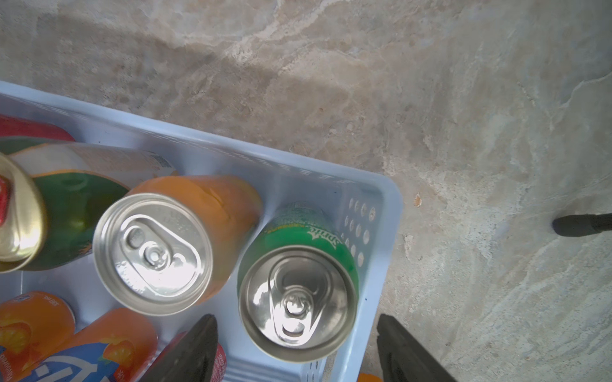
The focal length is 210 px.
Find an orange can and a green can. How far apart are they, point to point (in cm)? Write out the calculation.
Orange can: pixel (43, 335), depth: about 19.6 cm
Green can: pixel (298, 283), depth: about 10.0 cm
Difference in the image plane: about 24.6 cm
Depth difference = 19.6 - 10.0 = 9.6 cm
Straight-line distance = sqrt(difference in the image plane^2 + depth difference^2) = sqrt(24.6^2 + 9.6^2) = 26.4 cm
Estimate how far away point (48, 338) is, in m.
0.199
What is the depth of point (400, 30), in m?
0.190
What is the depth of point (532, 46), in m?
0.190
